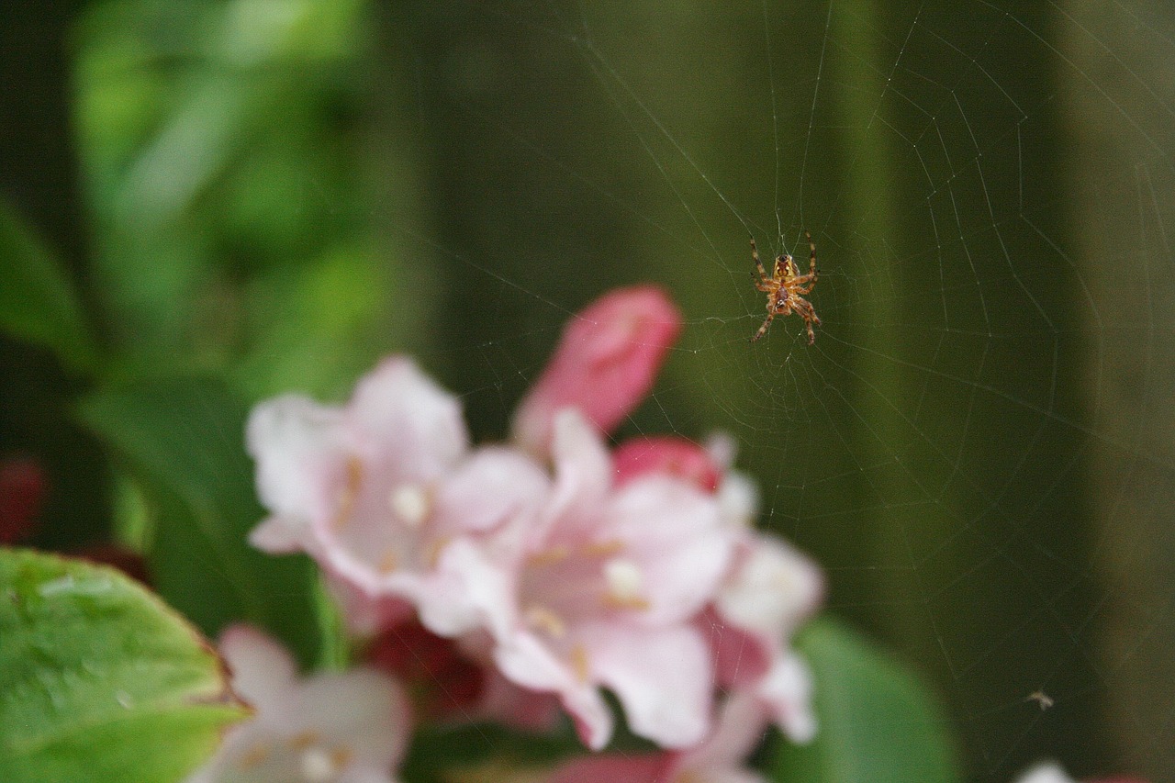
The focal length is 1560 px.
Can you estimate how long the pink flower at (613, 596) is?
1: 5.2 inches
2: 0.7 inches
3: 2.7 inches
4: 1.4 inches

4

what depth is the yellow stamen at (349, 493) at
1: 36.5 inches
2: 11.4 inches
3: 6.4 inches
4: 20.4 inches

3

